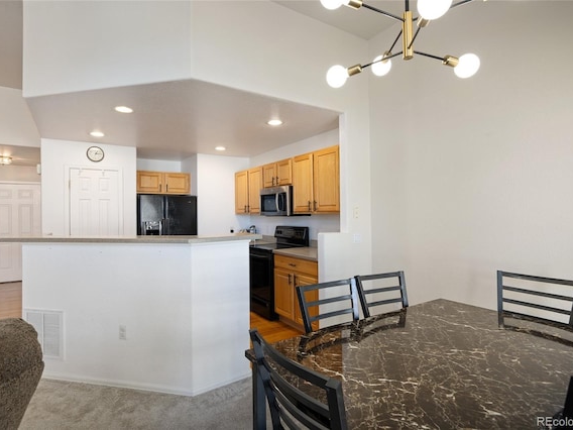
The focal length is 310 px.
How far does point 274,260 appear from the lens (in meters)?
3.88

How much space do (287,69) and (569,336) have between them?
101 inches

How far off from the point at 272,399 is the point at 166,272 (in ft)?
5.21

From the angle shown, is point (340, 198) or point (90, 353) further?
point (340, 198)

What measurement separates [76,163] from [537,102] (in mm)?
4848

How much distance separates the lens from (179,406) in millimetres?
2141

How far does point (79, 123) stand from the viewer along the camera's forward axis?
10.5ft

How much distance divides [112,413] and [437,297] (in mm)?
2690

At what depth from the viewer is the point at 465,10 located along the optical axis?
2.48 meters

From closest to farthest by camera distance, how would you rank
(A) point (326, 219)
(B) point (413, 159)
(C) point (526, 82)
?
1. (C) point (526, 82)
2. (B) point (413, 159)
3. (A) point (326, 219)

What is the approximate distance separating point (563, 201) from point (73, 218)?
4.98m

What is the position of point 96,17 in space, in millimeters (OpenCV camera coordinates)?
(-1450, -1502, 2295)

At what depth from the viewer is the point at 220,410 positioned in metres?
2.10

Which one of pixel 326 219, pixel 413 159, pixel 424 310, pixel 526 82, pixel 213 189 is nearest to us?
pixel 424 310

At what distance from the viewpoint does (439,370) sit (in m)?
1.11

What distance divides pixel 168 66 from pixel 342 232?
2.12 metres

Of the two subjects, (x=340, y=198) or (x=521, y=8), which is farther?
(x=340, y=198)

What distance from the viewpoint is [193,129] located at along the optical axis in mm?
3525

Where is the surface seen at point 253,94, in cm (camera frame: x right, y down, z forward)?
(-27, -100, 252)

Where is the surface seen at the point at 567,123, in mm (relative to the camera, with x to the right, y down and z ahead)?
(1773, -577, 1977)

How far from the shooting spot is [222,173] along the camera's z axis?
522cm

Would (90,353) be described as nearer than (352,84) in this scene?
Yes

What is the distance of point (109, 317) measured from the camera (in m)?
2.40
